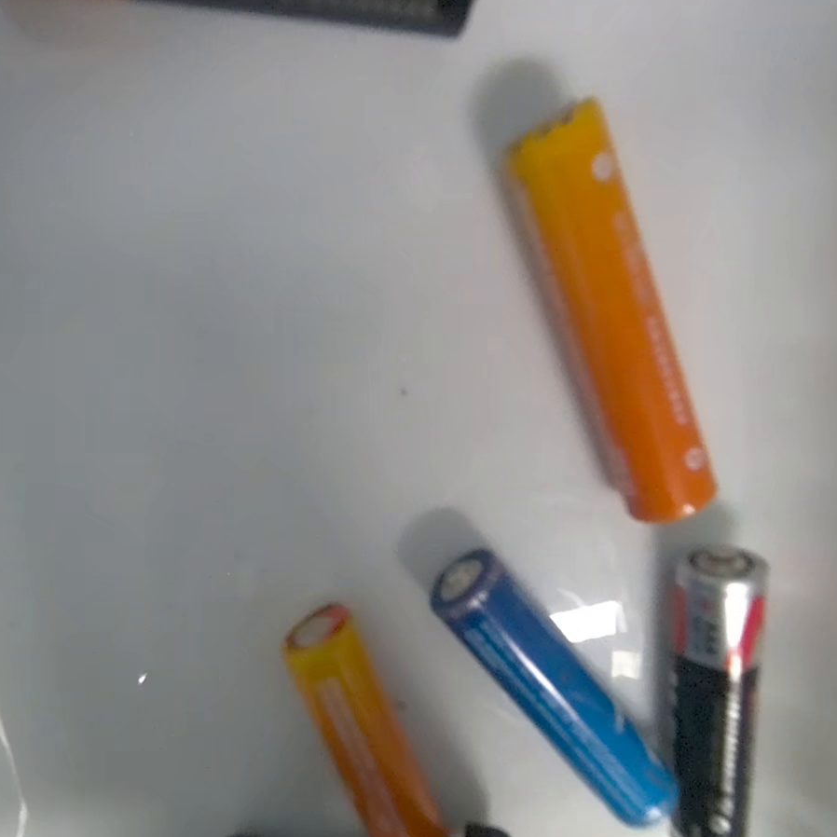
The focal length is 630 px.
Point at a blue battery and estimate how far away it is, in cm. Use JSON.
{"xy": [486, 606], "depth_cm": 7.7}
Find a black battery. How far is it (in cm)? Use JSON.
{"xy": [721, 575], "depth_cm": 7.8}
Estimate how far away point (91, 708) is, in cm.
8.3
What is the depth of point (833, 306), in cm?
7.5
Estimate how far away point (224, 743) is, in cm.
8.5
